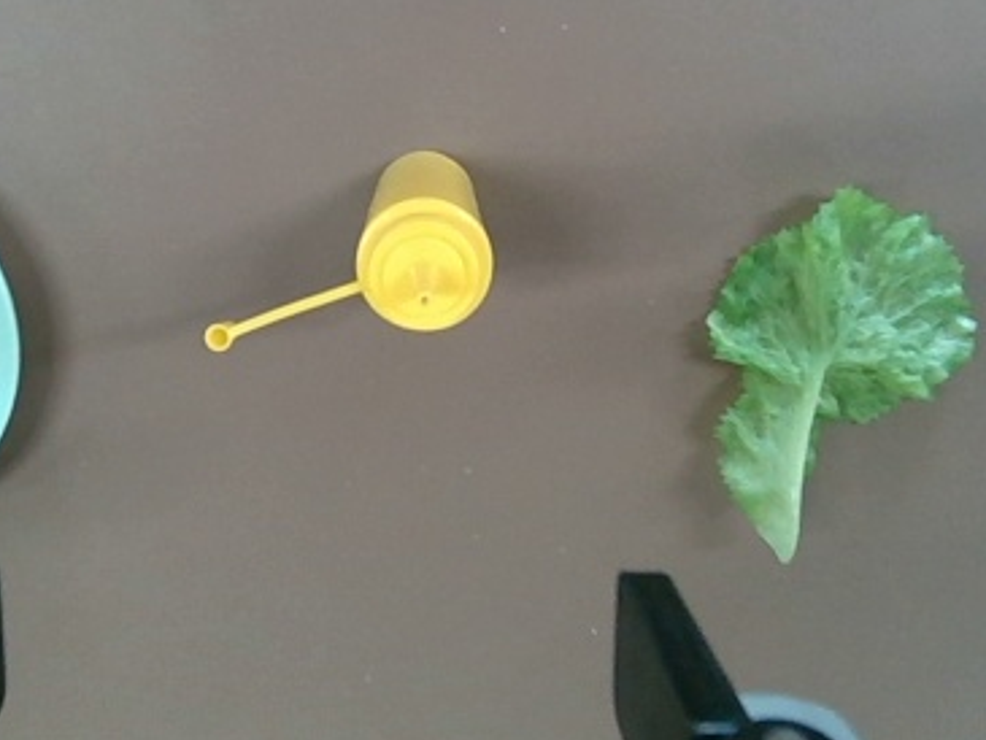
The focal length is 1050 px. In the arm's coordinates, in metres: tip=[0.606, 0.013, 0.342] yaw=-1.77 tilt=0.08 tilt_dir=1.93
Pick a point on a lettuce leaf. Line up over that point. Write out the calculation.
Lettuce leaf: pixel (841, 336)
Going straight down, the gripper lands at: (389, 300)
Offset right in the image ≈ 0.202 m
Offset up in the image ≈ -0.048 m
Image right, in the arm's axes = (cos(yaw), sin(yaw)) = (cos(-1.77), sin(-1.77)) = (-0.198, -0.980)
Image up, in the arm's axes = (-sin(yaw), cos(yaw)) = (0.980, -0.198)
Move = offset right * image right + offset up * image up = 0.202 * (-0.198, -0.980) + (-0.048) * (0.980, -0.198) = (-0.087, -0.188) m
Goal = tip + move = (0.606, 0.013) + (-0.087, -0.188) = (0.519, -0.175) m
Distance to move = sqrt((-0.087)^2 + (-0.188)^2) = 0.207 m
Lined up already (within 0.02 m)? 0.207 >= 0.02, so no
